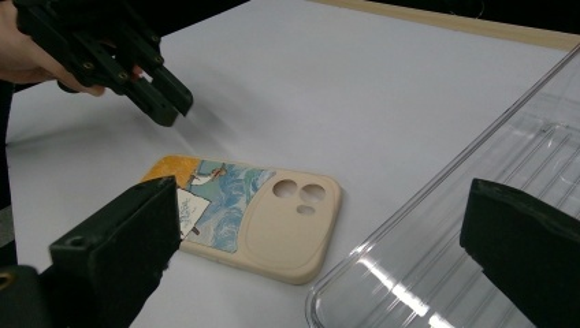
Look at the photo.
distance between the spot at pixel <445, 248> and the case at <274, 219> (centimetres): 10.8
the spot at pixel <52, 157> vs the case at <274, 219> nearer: case at <274, 219>
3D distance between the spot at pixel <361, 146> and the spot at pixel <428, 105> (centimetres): 8.3
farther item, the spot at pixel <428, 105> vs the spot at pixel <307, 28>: spot at pixel <307, 28>
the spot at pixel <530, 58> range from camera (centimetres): 30.5
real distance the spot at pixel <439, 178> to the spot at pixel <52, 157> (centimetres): 38.4
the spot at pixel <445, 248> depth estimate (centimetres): 17.9
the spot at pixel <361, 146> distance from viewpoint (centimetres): 25.3
